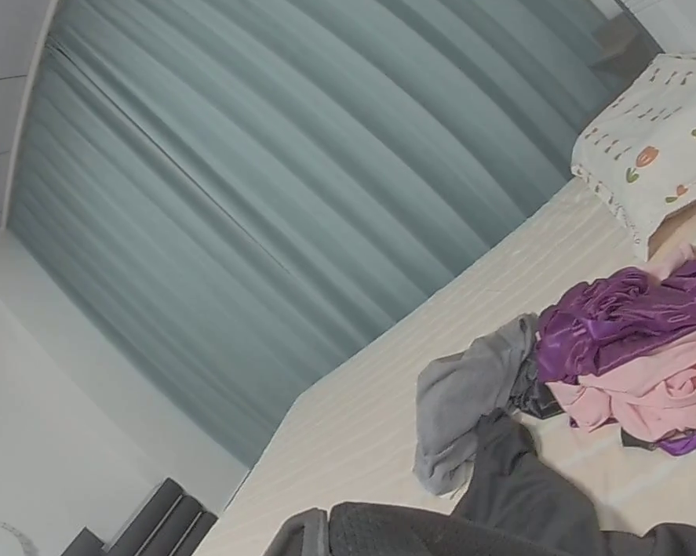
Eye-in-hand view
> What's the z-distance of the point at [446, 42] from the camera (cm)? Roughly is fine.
138 cm
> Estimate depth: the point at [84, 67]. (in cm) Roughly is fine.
186 cm
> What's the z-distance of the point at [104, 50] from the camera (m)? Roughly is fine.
1.78 m
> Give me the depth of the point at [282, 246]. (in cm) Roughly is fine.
196 cm
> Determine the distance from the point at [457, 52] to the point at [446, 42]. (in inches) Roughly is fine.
2 in
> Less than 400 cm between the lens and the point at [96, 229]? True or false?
True
